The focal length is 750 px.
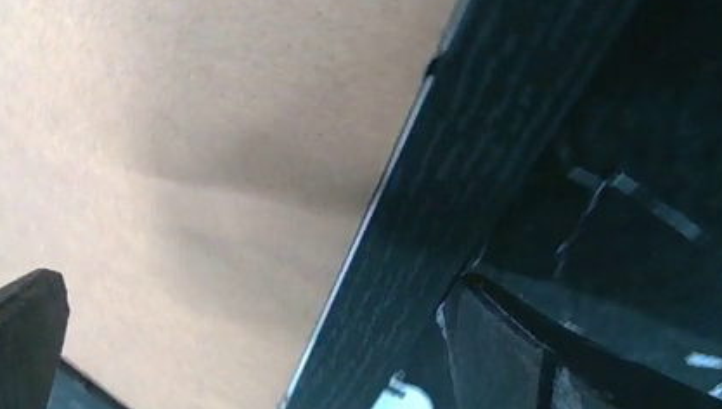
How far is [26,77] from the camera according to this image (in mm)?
185

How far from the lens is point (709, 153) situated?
0.388 feet

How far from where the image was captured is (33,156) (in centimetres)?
20.8

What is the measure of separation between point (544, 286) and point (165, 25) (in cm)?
9.3

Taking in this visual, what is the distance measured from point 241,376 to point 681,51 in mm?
167

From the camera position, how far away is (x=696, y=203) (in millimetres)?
125

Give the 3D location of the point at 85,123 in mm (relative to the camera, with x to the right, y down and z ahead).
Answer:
(-71, -21, 186)

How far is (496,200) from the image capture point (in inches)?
5.54

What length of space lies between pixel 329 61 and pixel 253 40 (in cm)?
1.7

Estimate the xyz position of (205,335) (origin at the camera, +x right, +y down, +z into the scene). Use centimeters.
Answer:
(-4.9, 4.0, 22.9)

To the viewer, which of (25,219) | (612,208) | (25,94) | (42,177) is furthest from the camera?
(25,219)

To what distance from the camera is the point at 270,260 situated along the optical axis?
187 millimetres

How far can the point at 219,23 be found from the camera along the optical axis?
143 mm

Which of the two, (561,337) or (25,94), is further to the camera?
(25,94)

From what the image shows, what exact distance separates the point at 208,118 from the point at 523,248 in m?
0.071

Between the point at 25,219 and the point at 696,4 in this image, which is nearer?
the point at 696,4

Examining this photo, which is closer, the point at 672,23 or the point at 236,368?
the point at 672,23

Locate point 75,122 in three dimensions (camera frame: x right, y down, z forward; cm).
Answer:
(-7.4, -2.1, 18.7)

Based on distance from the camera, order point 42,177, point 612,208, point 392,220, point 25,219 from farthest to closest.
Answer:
point 25,219 → point 42,177 → point 392,220 → point 612,208

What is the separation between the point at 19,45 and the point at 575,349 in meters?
0.147

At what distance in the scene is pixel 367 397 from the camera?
207 mm

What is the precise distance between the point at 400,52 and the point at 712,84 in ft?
0.155

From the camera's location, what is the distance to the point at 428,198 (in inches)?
5.82
